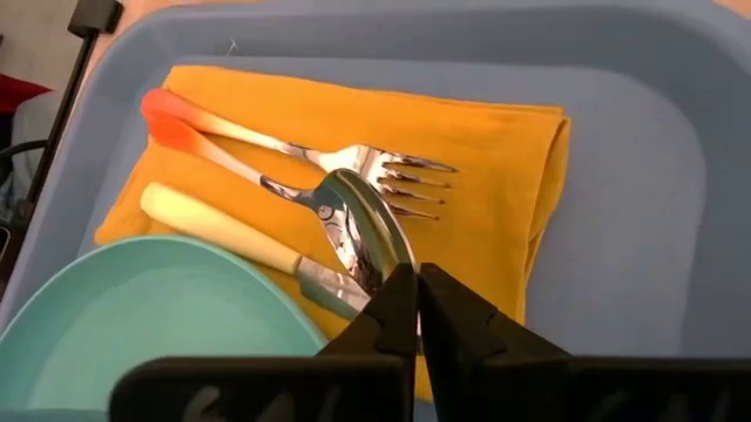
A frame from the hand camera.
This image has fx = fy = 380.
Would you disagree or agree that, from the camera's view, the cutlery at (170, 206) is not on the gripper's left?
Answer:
disagree
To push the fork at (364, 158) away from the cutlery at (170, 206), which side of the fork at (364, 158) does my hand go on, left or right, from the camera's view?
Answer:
left
